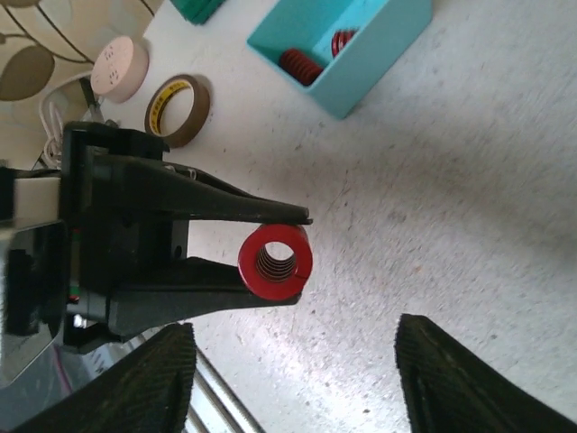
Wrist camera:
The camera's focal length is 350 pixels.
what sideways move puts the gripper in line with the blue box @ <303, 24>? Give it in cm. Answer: 1.1 centimeters right
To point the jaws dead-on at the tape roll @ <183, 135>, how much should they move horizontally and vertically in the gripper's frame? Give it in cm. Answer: 13.7 centimeters left and 3.7 centimeters down
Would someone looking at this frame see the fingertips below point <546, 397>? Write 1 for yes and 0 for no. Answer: 0
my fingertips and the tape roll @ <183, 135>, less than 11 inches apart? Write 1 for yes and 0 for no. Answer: 0
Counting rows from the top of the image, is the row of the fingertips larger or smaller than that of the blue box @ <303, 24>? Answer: larger
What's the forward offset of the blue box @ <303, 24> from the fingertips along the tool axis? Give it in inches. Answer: ~13.4 inches
